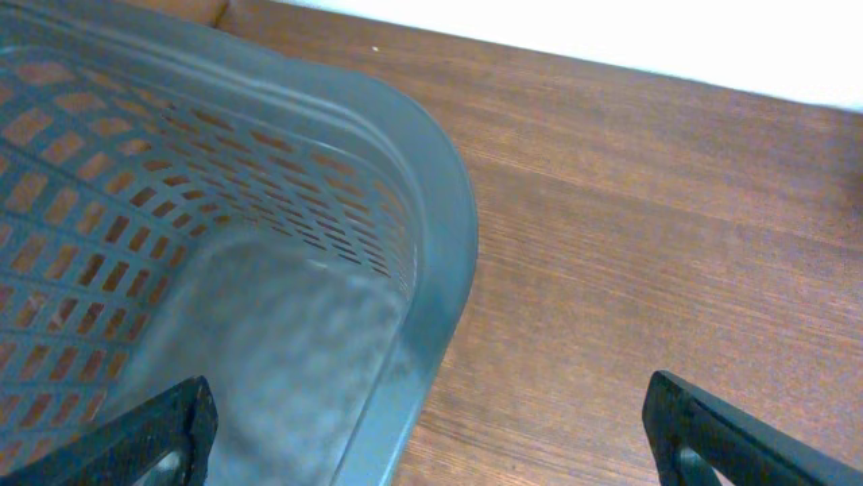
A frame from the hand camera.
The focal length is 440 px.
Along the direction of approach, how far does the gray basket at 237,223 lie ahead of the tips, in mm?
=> about 320 mm
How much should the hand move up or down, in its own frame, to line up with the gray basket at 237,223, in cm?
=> down by 9.7 cm
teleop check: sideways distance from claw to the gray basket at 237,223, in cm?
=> left by 19.1 cm
